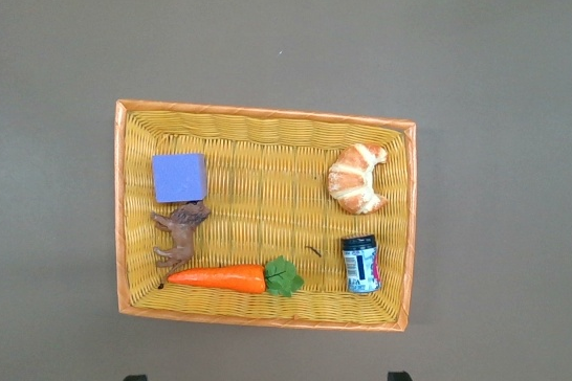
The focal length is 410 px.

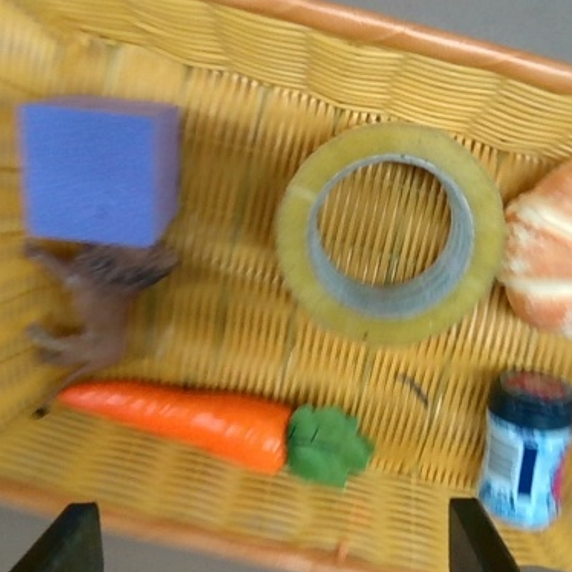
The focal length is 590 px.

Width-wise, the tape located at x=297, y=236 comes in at 11.0 cm.
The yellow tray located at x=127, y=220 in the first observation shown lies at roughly 52.5 cm from the camera.
